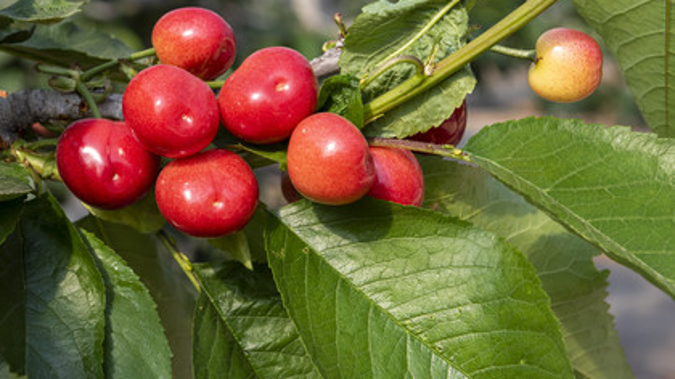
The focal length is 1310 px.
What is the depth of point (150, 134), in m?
0.303
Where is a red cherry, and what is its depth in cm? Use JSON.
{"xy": [208, 193], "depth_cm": 30.0}
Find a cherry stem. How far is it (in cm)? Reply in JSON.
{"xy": [420, 146], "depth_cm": 30.9}
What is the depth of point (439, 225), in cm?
30.2
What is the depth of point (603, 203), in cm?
29.3
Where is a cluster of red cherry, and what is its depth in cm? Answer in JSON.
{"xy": [246, 114], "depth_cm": 30.4}
